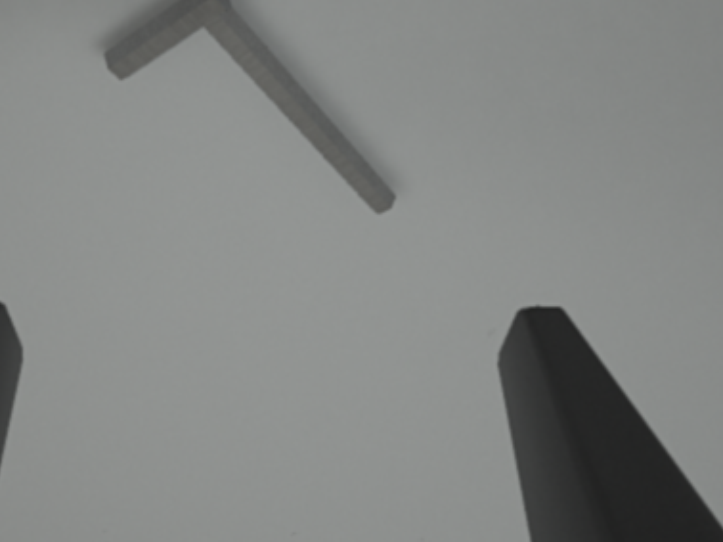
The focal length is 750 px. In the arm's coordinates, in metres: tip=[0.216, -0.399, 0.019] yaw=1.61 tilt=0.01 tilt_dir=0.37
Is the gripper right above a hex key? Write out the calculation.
Hex key: pixel (261, 66)
Going straight down, the gripper lands at: (263, 8)
Error right in the picture ≈ 0.000 m
Error up in the picture ≈ -0.011 m
Picture right, in the arm's axes = (cos(yaw), sin(yaw)) = (cos(1.61), sin(1.61)) = (-0.039, 0.999)
Picture up, in the arm's axes = (-sin(yaw), cos(yaw)) = (-0.999, -0.039)
Move = error right · picture right + error up · picture up = 0.000 · (-0.039, 0.999) + (-0.011) · (-0.999, -0.039) = (0.011, 0.000) m
New position = tip + move = (0.216, -0.399) + (0.011, 0.000) = (0.227, -0.399) m
Length of the move = √(0.011² + 0.000²) = 0.011 m
Lined up (within 0.02 m)? 0.011 < 0.02, so yes
